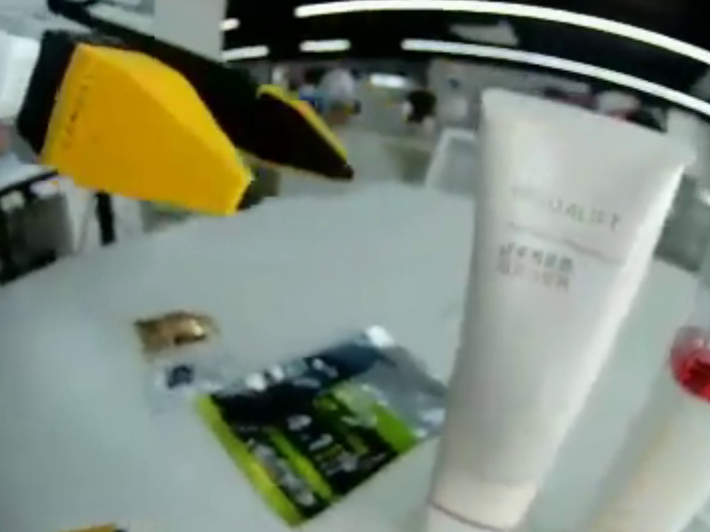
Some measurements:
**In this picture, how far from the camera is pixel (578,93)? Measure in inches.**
163.3 inches

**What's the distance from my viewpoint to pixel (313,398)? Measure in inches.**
10.3 inches

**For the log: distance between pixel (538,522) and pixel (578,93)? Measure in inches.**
202.9 inches

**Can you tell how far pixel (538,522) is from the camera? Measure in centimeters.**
17.6 centimeters

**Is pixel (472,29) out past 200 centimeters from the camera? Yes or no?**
Yes

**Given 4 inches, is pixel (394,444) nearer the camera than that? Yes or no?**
No

